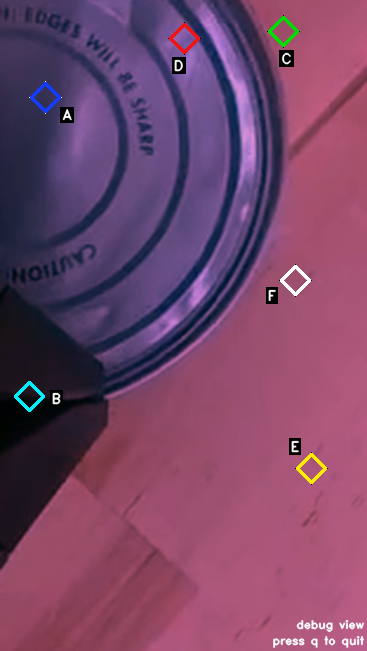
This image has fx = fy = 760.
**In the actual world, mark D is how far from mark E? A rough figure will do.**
8 centimetres.

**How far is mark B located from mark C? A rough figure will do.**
11 centimetres.

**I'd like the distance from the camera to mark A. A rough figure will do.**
12 centimetres.

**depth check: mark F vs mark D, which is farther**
Mark F.

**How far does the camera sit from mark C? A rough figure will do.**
16 centimetres.

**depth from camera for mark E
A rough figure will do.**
15 centimetres.

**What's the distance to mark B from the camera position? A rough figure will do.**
8 centimetres.

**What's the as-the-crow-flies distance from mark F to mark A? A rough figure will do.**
6 centimetres.

